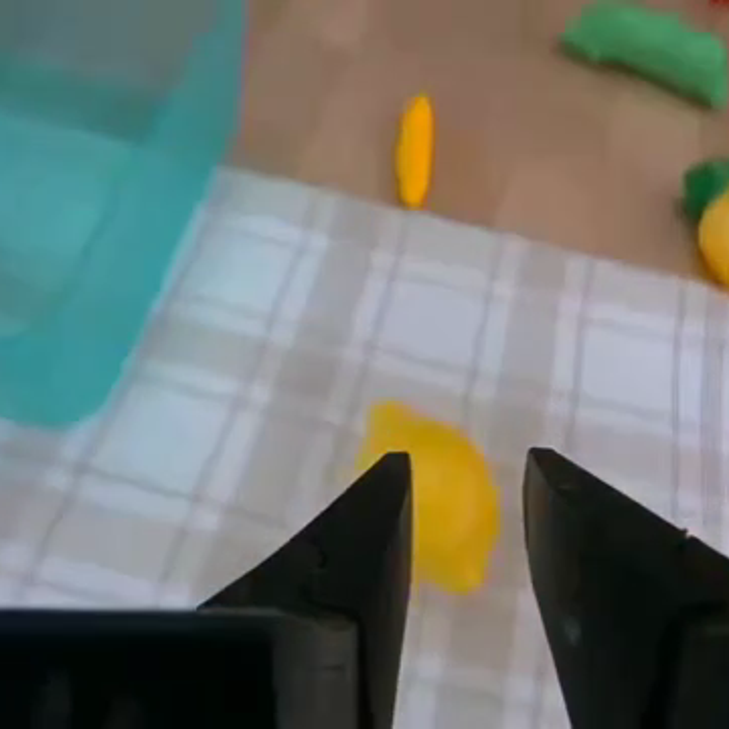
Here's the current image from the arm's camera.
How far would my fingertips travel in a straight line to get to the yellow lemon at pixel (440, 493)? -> Distance is 7.7 centimeters.
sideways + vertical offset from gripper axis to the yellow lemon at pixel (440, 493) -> It's 0.3 centimeters right and 4.0 centimeters down in the gripper's frame.
